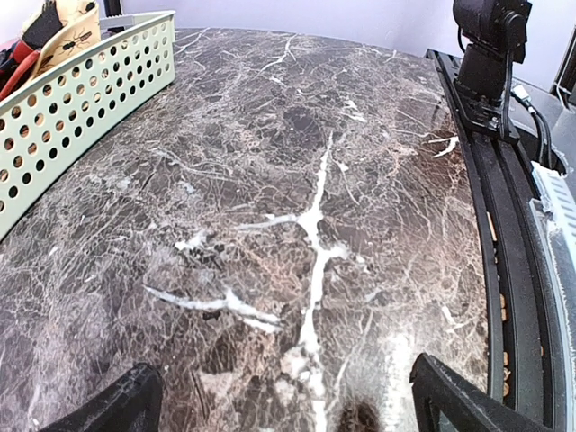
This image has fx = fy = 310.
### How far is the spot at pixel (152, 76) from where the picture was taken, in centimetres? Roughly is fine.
27

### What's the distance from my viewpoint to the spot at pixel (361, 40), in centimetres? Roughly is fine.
51

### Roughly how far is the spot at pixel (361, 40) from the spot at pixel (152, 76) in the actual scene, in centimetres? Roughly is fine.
41

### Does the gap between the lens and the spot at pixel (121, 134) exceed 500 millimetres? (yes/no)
No.

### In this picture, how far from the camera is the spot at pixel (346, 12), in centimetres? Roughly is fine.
48

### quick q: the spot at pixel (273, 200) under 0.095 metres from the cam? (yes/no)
No.

